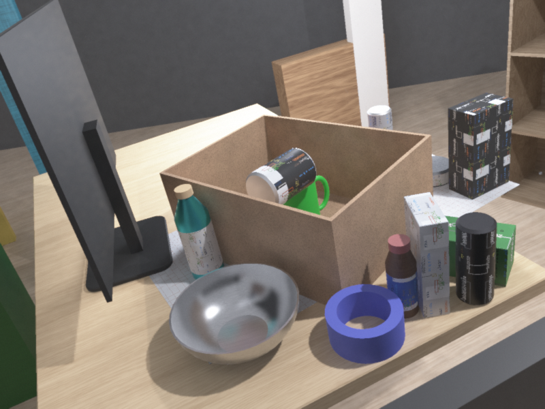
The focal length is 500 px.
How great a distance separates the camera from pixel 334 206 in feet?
3.401

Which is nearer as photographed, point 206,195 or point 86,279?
point 206,195

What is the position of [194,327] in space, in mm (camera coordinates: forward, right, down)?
(768, -121, 191)

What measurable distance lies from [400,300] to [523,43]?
5.189 feet

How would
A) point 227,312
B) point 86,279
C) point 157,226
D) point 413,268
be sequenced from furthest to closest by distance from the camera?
point 157,226
point 86,279
point 227,312
point 413,268

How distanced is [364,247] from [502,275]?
0.679ft

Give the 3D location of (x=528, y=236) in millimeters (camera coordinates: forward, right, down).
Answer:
(1871, 969, 122)

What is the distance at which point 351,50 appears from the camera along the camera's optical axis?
2572mm

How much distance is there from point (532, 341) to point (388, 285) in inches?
18.04

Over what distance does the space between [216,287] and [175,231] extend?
298 millimetres

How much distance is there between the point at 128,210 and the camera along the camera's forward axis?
3.194 ft

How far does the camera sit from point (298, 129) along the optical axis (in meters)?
1.056

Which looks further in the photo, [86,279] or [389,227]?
[86,279]

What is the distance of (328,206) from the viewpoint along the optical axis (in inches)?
41.09

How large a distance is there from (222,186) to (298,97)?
1596 mm

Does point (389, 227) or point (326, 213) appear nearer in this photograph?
point (389, 227)

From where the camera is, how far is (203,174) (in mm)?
1012

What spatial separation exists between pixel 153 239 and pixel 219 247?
0.203m

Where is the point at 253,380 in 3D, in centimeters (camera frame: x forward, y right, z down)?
(68.5, -2.7, 24.4)

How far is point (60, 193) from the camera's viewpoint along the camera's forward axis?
25.05 inches

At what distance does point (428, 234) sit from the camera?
0.654 m

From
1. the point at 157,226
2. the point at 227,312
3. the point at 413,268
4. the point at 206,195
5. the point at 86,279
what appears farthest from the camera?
the point at 157,226

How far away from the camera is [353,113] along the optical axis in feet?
8.949
